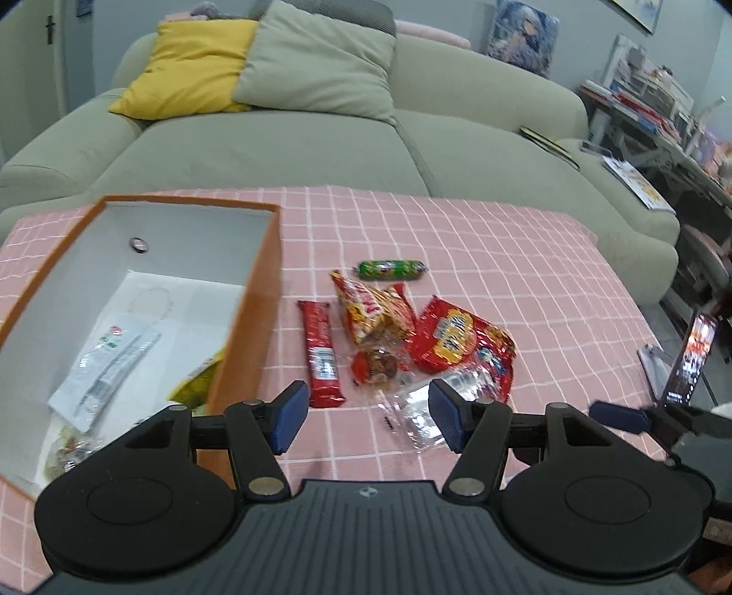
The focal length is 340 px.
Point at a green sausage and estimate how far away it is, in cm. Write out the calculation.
Pixel: (391, 269)
Edge pixels: (354, 270), (427, 270)
Size in the image = 427 - 354 = 73 px
Physical size ≈ 9.1 cm
Distance = focal length * physical size / size in the image = 340 * 9.1 / 73 = 42.4 cm
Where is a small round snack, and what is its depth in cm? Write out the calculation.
Pixel: (377, 366)
Edge pixels: (350, 366), (398, 365)
Size in the image = sqrt((398 - 350)^2 + (366 - 365)^2) = 48 px
Physical size ≈ 4.4 cm
Distance = focal length * physical size / size in the image = 340 * 4.4 / 48 = 31.2 cm
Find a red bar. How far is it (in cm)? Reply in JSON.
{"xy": [322, 353], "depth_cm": 31.0}
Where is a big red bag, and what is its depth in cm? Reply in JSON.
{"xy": [462, 343], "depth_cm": 33.3}
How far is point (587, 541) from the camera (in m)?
0.038
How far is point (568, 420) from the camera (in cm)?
8.1
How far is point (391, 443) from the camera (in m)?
0.278
